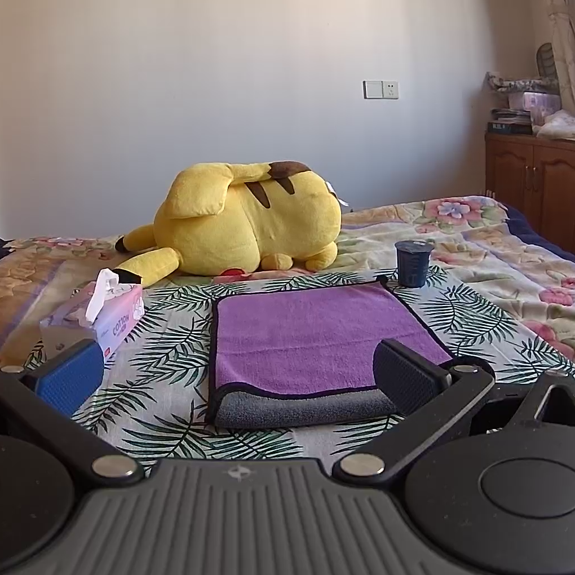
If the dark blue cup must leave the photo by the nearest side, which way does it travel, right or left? right
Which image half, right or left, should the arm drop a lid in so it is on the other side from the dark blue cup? left
